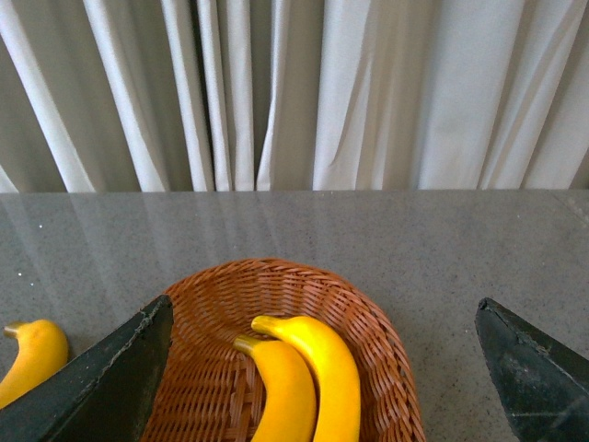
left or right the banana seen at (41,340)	left
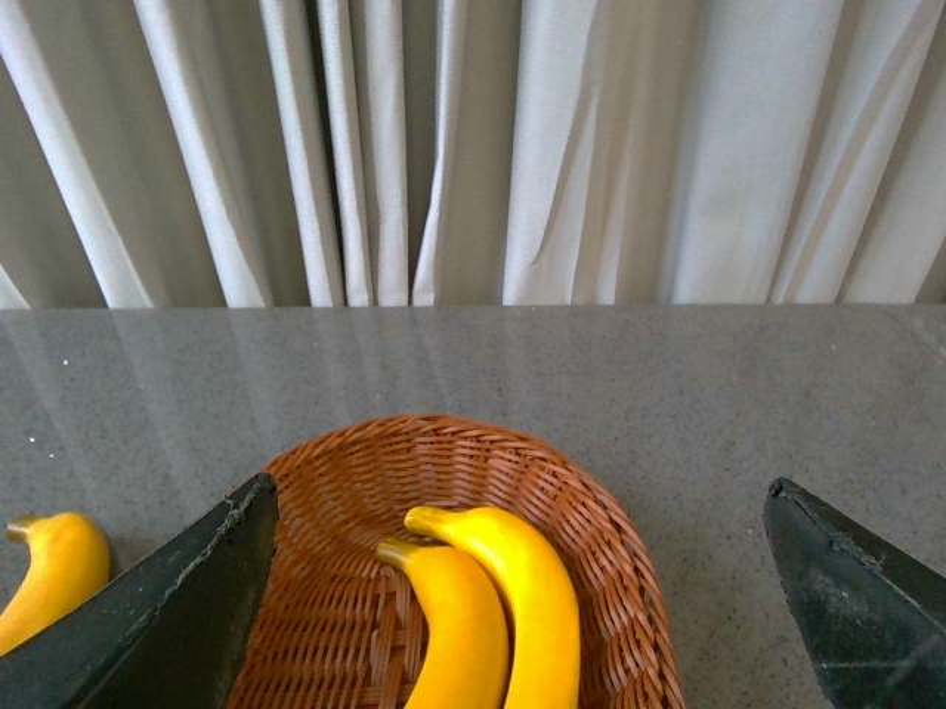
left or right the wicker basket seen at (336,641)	left
